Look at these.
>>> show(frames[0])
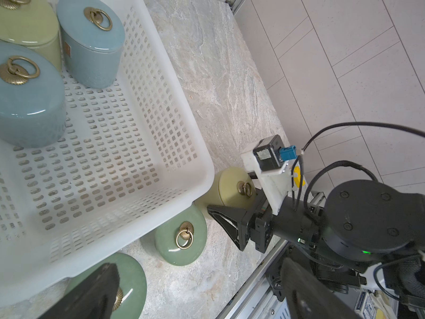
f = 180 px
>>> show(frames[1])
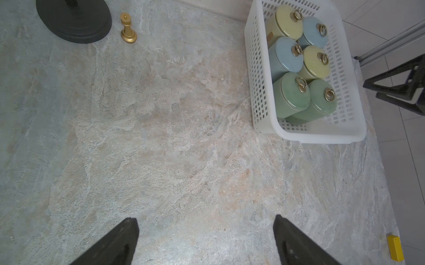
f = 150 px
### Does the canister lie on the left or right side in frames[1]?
Right

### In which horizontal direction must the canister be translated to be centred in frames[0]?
Right

